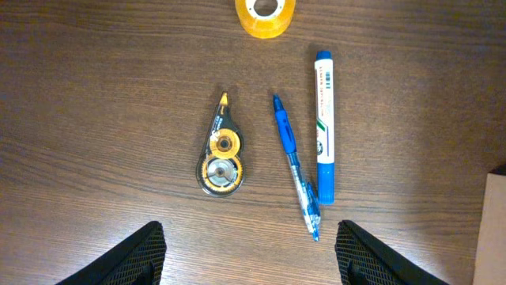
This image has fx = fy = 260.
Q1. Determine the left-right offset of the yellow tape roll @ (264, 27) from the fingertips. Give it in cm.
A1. 1.0 centimeters right to line up with the yellow tape roll @ (264, 27).

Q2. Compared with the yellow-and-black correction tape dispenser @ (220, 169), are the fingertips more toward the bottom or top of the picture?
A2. The fingertips are closer to the bottom edge than the yellow-and-black correction tape dispenser @ (220, 169).

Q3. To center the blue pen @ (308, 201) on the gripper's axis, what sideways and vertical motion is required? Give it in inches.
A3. The alignment correction needed for the blue pen @ (308, 201) in gripper coordinates is 2.1 inches right and 3.3 inches down.

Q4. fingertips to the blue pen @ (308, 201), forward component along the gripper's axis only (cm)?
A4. That'd be 12.4 centimeters.

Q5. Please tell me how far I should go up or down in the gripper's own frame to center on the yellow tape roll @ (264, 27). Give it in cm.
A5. The up/down offset of the yellow tape roll @ (264, 27) from the tool axis, in the gripper's own frame, is 6.4 centimeters up.

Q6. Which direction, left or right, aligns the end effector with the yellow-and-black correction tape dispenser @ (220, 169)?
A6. Left for the yellow-and-black correction tape dispenser @ (220, 169).

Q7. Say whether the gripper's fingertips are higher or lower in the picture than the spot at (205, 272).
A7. The gripper's fingertips are higher in the picture.

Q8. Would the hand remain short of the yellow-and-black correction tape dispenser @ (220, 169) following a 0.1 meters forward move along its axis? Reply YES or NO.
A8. YES

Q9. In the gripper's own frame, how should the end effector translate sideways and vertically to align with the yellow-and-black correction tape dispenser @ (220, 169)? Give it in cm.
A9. The sideways and vertical offset from the gripper's axis to the yellow-and-black correction tape dispenser @ (220, 169) is 3.1 centimeters left and 5.9 centimeters down.

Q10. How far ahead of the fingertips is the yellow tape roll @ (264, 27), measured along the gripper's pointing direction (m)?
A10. The yellow tape roll @ (264, 27): 0.186 meters.

